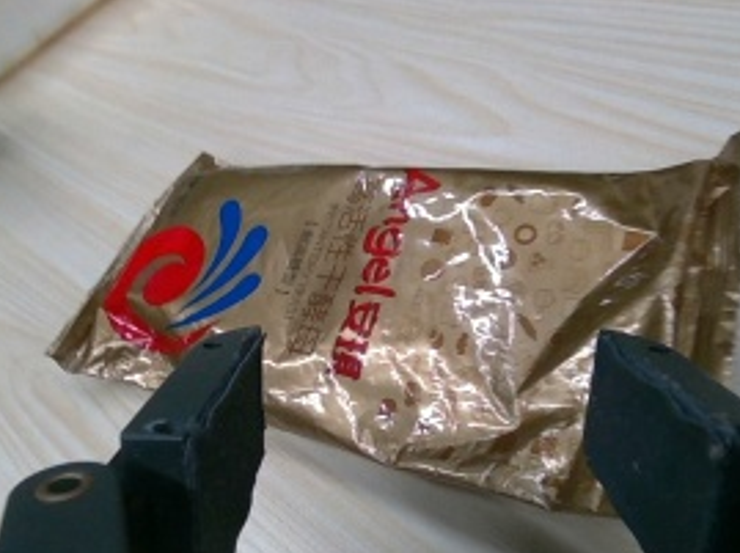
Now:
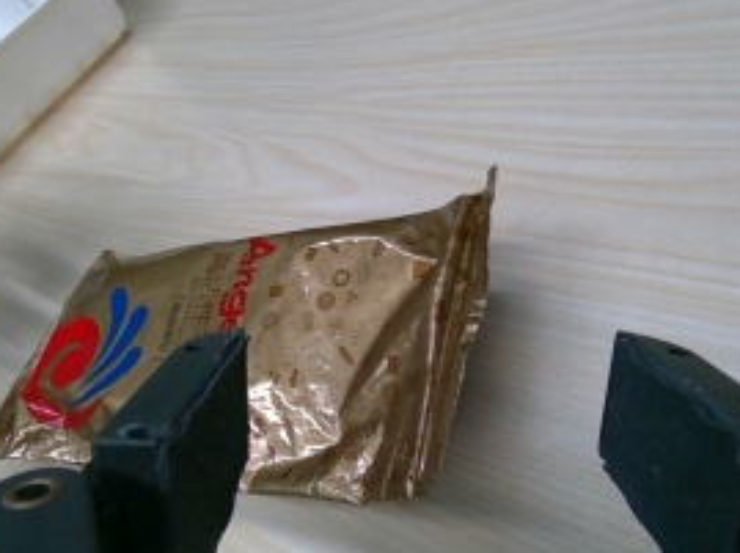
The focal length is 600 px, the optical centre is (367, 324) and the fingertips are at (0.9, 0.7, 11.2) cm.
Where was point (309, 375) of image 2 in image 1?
[480, 343]
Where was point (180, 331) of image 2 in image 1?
[311, 263]
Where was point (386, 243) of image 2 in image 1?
[586, 202]
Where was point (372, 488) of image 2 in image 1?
[569, 493]
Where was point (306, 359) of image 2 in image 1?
[478, 323]
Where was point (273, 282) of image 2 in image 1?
[437, 225]
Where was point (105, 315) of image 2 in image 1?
[213, 228]
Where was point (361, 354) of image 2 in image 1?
[548, 329]
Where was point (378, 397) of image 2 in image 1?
[574, 384]
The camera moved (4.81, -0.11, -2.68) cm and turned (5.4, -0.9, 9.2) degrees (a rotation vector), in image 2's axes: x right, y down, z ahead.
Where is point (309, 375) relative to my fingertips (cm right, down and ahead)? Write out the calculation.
Match in image 1: (480, 343)
Lens distortion: small
Corrected for the turn = (480, 343) rotated by (-5.4, 0.9, -9.2) degrees = (497, 381)
Shift in x = 497 - 309 = 188 px
Pixels from centre = 497 - 367 = 130 px
Depth = (focal length * move right - pixels from centre * move ahead) / shift = (600 * 4.81 - 130 * (-2.68)) / 188 = (2886 - (-348.4)) / 188 = 3234.4 / 188 = 17.2 cm
Right of the camera = (x - centre x) * depth / focal length = (309 - 367) * 17.2 / 600 = -1.7 cm
Down from the camera = (y - centre y) * depth / focal length = (375 - 324) * 17.2 / 600 = 1.5 cm
From the fingertips = (right, down, depth) - fingertips = (-1.7, 1.5, 17.2) - (0.9, 0.7, 11.2) = (-2.6, 0.8, 6.0) cm
Would closing now pinch that exact spot? no
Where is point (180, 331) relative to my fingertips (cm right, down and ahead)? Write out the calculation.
Match in image 1: (311, 263)
Lens distortion: small
Corrected for the turn = (311, 263) rotated by (-5.4, 0.9, -9.2) degrees = (316, 328)
Shift in x = 316 - 180 = 136 px
Pixels from centre = 316 - 367 = -51 px
Depth = (focal length * move right - pixels from centre * move ahead) / shift = (600 * 4.81 - (-51) * (-2.68)) / 136 = (2886 - 136.68) / 136 = 2749.32 / 136 = 20.2 cm
Right of the camera = (x - centre x) * depth / focal length = (180 - 367) * 20.2 / 600 = -6.3 cm
Down from the camera = (y - centre y) * depth / focal length = (331 - 324) * 20.2 / 600 = 0.2 cm
From the fingertips = (right, down, depth) - fingertips = (-6.3, 0.2, 20.2) - (0.9, 0.7, 11.2) = (-7.2, -0.5, 9.0) cm
Would closing now pinch that exact spot? no
